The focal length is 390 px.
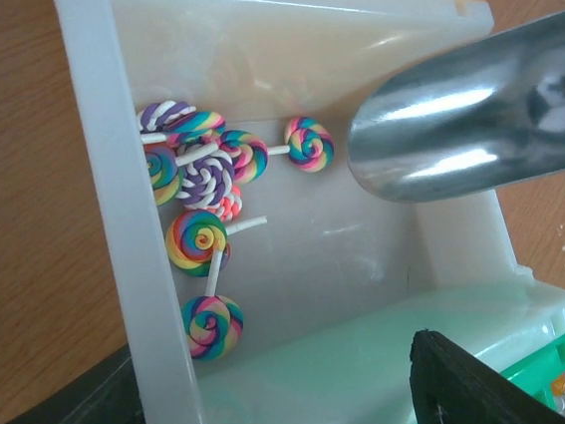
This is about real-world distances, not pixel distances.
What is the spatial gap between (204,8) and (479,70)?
0.350 ft

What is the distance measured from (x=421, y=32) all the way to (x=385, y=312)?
118mm

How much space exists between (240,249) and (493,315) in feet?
0.324

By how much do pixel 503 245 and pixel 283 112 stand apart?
0.380 feet

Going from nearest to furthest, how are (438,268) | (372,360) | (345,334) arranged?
(372,360) → (345,334) → (438,268)

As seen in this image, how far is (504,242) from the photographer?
17.3cm

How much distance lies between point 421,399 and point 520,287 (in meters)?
0.092

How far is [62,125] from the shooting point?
0.145m

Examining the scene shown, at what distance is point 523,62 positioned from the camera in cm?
14.5

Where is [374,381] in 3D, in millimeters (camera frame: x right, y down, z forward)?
(27, 49, 112)

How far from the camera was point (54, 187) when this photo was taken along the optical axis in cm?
14.0

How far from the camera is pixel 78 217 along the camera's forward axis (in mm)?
141

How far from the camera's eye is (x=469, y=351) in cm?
11.6

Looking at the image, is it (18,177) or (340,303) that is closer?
(18,177)

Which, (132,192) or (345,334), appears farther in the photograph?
(345,334)

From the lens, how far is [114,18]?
85 mm

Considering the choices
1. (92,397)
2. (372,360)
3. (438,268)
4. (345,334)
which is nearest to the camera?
(92,397)

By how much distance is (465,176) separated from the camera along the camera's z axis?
0.500 ft

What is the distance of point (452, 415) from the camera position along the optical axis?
0.241ft

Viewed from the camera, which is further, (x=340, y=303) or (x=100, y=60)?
(x=340, y=303)

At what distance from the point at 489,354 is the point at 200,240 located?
0.340 ft

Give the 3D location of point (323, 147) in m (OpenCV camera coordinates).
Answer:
(0.019, -0.030, 0.182)

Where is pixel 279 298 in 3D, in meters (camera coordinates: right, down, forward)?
(-0.001, 0.037, 0.167)
